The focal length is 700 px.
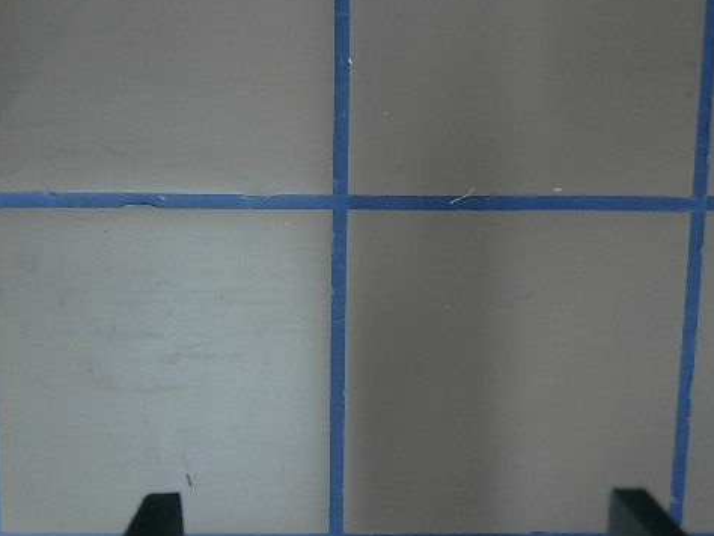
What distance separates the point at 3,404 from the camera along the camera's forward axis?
47.6 centimetres

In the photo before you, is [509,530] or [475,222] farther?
[509,530]

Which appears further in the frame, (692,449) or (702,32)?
(692,449)

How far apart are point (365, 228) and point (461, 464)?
0.588ft

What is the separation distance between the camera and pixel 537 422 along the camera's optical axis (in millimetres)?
490

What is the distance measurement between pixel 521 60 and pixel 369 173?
124 mm

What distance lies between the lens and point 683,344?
486mm

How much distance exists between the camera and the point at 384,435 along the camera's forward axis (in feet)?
1.600

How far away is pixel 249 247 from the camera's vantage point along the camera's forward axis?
467 mm

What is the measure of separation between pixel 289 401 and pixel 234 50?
239 mm

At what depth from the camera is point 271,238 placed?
0.467 metres

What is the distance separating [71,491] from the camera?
48.6 centimetres

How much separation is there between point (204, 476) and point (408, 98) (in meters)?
0.295

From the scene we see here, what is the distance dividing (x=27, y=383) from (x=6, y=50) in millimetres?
223

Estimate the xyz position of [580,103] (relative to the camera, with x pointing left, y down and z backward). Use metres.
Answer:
(-0.147, -0.109, -0.461)

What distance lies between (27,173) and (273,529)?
0.972ft

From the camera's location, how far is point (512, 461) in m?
0.493

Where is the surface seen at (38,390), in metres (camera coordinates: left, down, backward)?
(0.219, 0.084, -0.475)

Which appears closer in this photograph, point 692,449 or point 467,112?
point 467,112

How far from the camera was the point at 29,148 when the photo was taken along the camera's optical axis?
0.453 meters

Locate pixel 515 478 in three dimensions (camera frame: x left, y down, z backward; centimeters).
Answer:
(-11.1, 14.7, -49.5)
